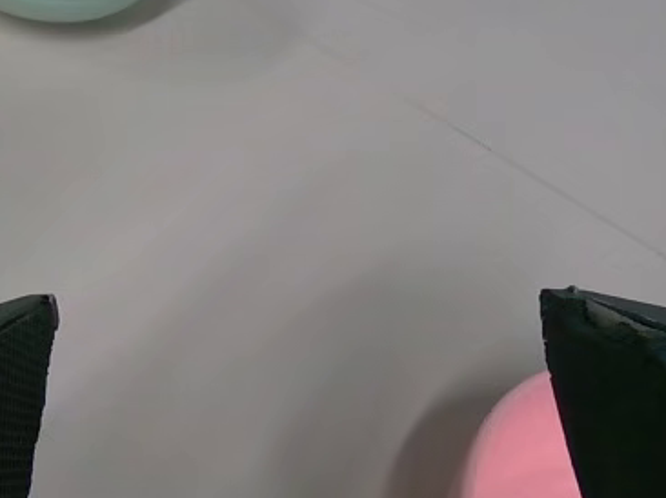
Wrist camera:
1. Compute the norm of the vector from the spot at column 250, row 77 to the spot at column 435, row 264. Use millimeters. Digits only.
128
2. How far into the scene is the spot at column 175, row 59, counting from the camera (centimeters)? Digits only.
33.7
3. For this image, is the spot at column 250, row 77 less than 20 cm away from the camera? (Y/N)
N.
